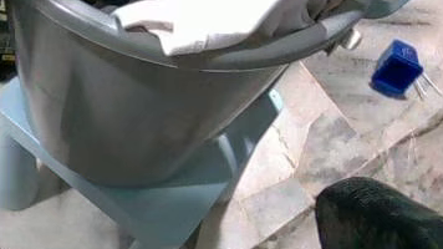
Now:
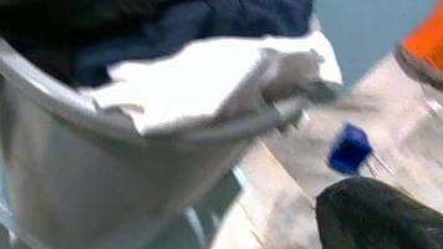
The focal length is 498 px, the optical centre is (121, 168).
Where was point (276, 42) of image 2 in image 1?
out of view
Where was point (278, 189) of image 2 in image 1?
[315, 112]
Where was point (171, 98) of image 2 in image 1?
[202, 15]
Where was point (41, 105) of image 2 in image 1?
[58, 23]
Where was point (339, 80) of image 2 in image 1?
out of view
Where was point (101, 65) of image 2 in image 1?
out of view
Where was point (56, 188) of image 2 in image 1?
[79, 114]
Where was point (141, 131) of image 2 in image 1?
[168, 51]
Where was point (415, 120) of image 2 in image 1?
out of view
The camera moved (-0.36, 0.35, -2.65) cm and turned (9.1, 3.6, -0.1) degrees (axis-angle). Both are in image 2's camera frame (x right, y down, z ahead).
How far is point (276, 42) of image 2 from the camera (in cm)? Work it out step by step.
In image 1: out of view, so can't triangulate
Estimated depth ≈ 33.2 cm
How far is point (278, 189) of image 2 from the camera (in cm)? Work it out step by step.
In image 1: (315, 112)
Lens distortion: small
With the camera's turn undone = (315, 112) rotated by (-9.1, -3.6, 0.1) degrees = (279, 192)
Shift in y = 192 - 189 = 3 px, too small to triangulate
Estimated depth ≈ 105.5 cm
